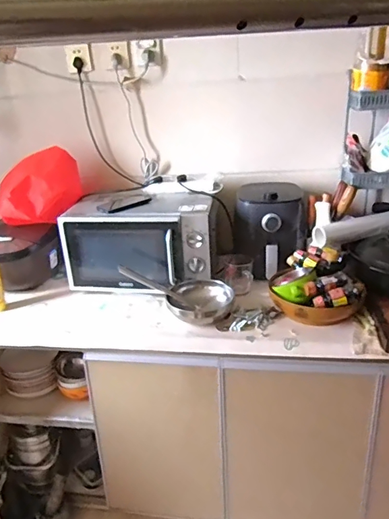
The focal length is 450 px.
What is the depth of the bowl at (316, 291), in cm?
117.0
